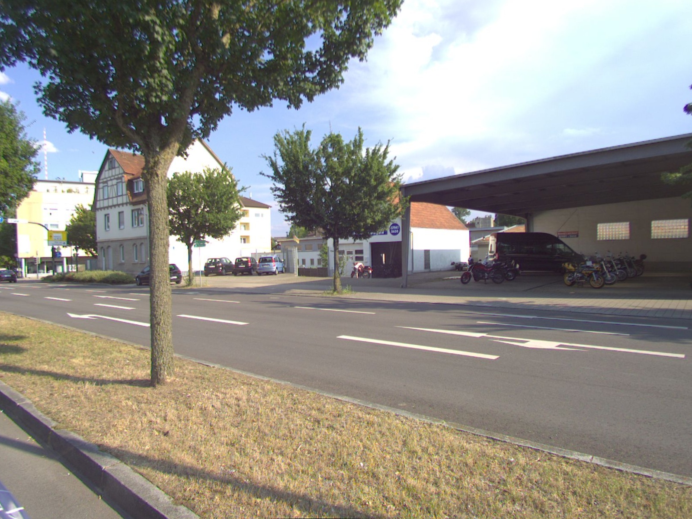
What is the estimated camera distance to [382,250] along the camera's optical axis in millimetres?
43453

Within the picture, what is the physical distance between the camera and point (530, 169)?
17435 millimetres

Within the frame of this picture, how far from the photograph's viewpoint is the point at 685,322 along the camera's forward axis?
10.2m

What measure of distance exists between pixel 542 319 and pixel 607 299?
5.38 m

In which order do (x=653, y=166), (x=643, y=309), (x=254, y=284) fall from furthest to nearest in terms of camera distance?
1. (x=254, y=284)
2. (x=653, y=166)
3. (x=643, y=309)

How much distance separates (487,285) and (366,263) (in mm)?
14328

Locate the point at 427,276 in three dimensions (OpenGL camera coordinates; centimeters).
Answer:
(556, -115, -2990)

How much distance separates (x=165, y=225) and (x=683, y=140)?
55.2 feet

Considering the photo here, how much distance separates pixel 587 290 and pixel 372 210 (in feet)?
30.0

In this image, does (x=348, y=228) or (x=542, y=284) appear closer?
(x=348, y=228)

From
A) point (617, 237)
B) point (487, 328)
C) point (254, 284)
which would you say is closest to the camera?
point (487, 328)

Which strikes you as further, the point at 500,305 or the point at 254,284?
the point at 254,284

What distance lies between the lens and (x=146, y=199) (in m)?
4.21

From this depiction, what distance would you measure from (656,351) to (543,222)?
31.5m

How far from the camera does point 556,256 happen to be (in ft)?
89.8

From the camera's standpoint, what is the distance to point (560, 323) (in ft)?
33.3

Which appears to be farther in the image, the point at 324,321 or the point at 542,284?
the point at 542,284

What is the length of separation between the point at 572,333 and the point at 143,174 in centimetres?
827

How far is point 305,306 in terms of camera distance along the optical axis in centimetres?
1495

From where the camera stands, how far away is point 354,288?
2254cm

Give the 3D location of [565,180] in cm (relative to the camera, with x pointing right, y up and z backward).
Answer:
(999, 352, -2036)

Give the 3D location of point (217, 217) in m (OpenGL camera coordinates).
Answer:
(-7.38, 2.33, -24.24)

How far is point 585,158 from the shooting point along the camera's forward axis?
16.3 m
